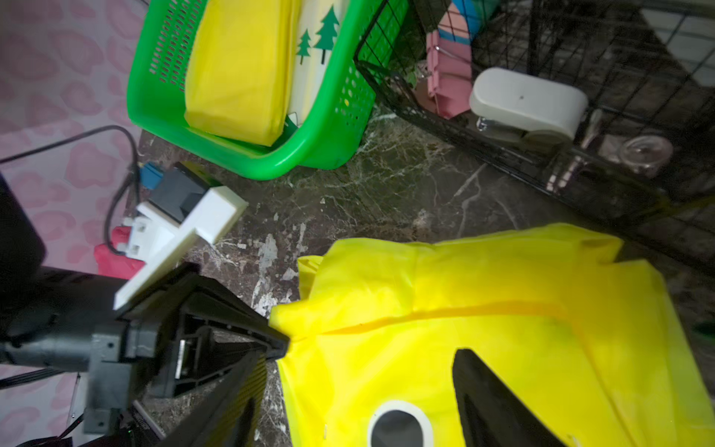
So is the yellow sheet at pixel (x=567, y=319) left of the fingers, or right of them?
Right.

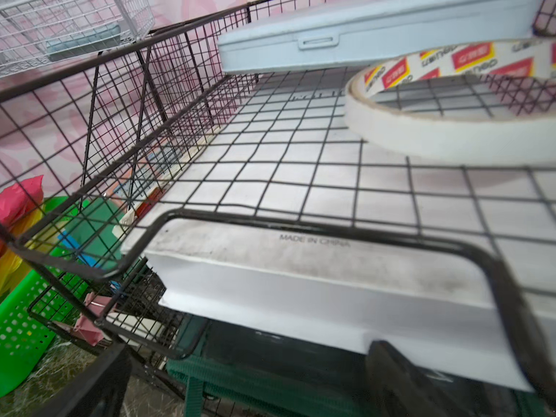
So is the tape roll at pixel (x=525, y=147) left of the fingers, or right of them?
Right.

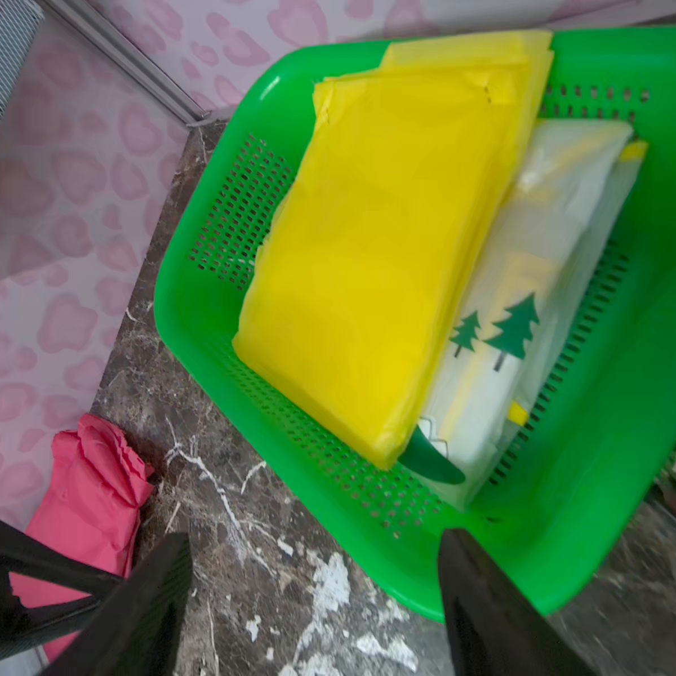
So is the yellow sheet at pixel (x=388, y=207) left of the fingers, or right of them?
Right.

